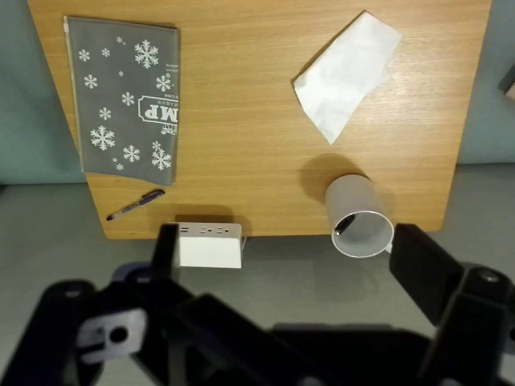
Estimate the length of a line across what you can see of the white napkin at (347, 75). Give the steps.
True size ≈ 9.7 cm
Edges: (321, 54), (369, 92)
Apparent size = √((369 - 321)² + (92 - 54)²) = 61 px
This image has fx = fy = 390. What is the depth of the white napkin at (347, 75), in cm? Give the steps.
Distance from the camera = focal length × true size / apparent size = 390 × 9.7 / 61 = 62.0 cm
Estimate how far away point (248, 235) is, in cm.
79.0
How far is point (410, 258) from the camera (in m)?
0.14
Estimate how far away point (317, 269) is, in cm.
74.1
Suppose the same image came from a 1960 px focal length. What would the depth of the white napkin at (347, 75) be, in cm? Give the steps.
Distance from the camera = focal length × true size / apparent size = 1960 × 9.7 / 61 = 311.7 cm
